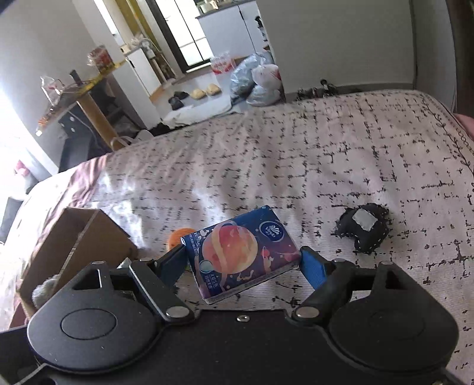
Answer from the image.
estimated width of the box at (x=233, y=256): 6.0 cm.
